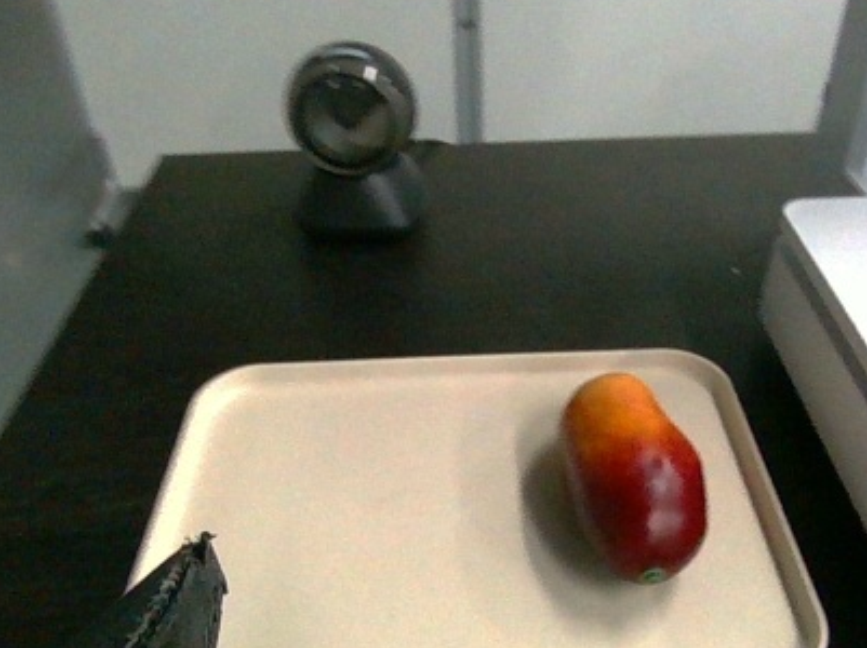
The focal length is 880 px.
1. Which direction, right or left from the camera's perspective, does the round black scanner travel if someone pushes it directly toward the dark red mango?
right
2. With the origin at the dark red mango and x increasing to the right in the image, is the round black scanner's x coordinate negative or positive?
negative
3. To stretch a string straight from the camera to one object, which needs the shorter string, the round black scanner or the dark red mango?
the dark red mango
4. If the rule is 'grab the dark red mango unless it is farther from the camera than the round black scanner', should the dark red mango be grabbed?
yes
